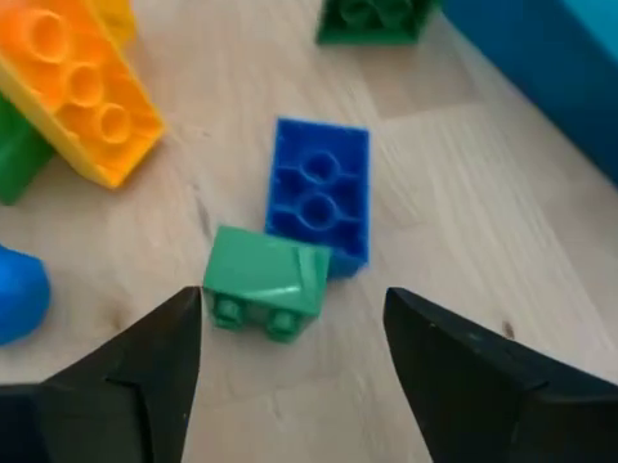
<question>lateral delta fingertips to the green brick near (264, 278)
(in m) A rough figure will do.</question>
<answer>0.01 m to the left.</answer>
<question>Which way, and how far, should the hand shift sideways to be centered on the blue brick near (319, 179), in m? A rough figure will do.</question>
<answer>0.01 m to the right.</answer>
<question>What depth does the camera see the blue brick near (319, 179) at?
Options: 0.14 m | 0.09 m</question>
<answer>0.14 m</answer>
<question>Which way in the onboard image, up or down, gets the tool pointing at the blue brick near (319, 179)?
Options: down | up</question>
<answer>up</answer>
<question>Compute the depth of the green brick near (264, 278) in camera coordinates.
Options: 0.03 m | 0.07 m | 0.12 m | 0.05 m</question>
<answer>0.12 m</answer>
